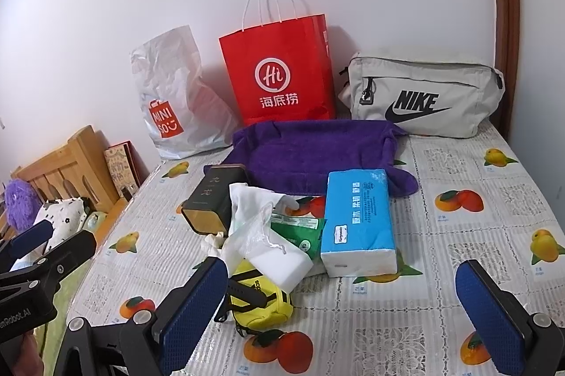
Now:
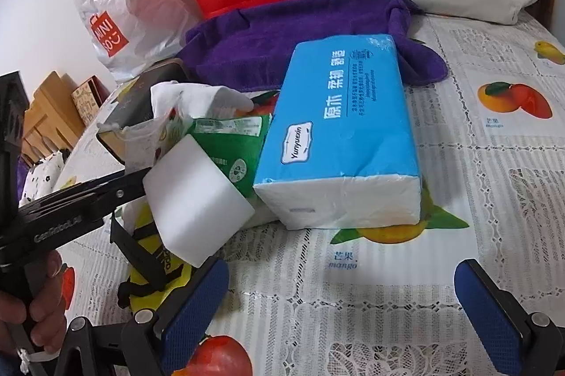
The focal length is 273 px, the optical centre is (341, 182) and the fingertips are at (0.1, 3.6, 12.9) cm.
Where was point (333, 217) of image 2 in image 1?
[354, 270]
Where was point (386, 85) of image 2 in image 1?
[380, 205]
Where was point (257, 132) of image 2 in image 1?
[315, 227]
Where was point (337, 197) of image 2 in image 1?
[359, 259]
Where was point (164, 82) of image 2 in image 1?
[238, 182]
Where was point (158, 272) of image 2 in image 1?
[259, 297]
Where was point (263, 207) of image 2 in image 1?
[319, 265]
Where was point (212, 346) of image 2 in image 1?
[288, 338]
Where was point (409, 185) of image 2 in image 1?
[391, 253]
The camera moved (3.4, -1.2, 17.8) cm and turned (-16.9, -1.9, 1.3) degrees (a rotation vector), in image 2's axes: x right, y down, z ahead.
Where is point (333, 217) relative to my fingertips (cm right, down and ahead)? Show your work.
In image 1: (354, 270)
Lens distortion: too large to triangulate
Depth by eye ≈ 16.2 cm
Right of the camera = (x - centre x) × depth / focal length = (333 - 341) × 16.2 / 273 = -0.5 cm
Down from the camera = (y - centre y) × depth / focal length = (217 - 182) × 16.2 / 273 = 2.1 cm
Offset = (right, down, depth) - fingertips = (-0.5, 2.1, 16.2) - (0.1, 3.6, 12.9) = (-0.6, -1.5, 3.3) cm
Between the fingers? no
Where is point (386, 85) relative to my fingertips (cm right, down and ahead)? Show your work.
In image 1: (380, 205)
Lens distortion: too large to triangulate
Depth by eye ≈ 16.1 cm
Right of the camera ≈ 2.8 cm
Down from the camera ≈ -6.1 cm
Offset = (right, down, depth) - fingertips = (2.8, -6.1, 16.1) - (0.1, 3.6, 12.9) = (2.7, -9.7, 3.2) cm
Between the fingers? no
